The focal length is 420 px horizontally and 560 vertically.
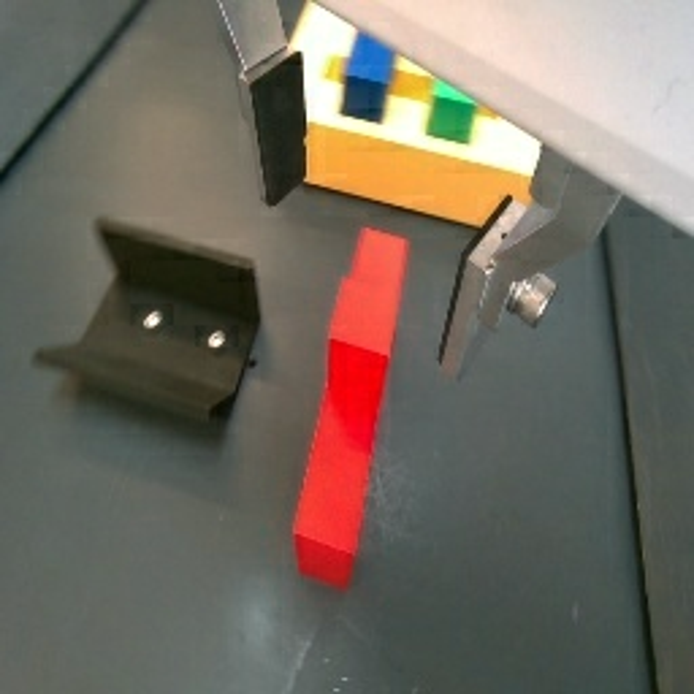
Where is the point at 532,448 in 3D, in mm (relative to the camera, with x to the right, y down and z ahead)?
(135, 54, 295)

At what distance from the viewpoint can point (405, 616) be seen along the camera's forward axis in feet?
0.810

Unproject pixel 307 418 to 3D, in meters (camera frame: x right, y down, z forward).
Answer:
(-0.022, 0.038, 0.297)

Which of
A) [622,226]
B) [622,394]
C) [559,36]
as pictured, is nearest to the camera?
[559,36]

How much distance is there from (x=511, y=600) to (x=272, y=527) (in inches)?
5.87

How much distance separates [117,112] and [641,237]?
496 millimetres

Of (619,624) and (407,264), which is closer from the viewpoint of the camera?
(619,624)

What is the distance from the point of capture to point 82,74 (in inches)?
17.63

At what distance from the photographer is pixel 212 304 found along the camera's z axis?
323mm

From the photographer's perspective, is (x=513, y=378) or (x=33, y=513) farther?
(x=513, y=378)

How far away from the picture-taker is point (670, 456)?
10.62 inches

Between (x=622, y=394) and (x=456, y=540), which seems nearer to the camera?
(x=456, y=540)

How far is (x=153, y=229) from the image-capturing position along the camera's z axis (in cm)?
36.4

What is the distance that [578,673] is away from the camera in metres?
0.239

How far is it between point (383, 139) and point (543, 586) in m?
0.268

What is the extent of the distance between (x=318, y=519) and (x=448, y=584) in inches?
4.10

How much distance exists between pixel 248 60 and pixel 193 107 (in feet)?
1.120

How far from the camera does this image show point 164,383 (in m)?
0.273

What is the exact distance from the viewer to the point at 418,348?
1.066 ft

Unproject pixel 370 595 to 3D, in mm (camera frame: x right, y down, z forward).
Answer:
(18, 111, 251)

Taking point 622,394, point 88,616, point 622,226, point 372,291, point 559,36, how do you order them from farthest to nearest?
point 622,226, point 622,394, point 88,616, point 372,291, point 559,36

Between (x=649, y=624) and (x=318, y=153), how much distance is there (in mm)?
343

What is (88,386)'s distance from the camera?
29.9 cm
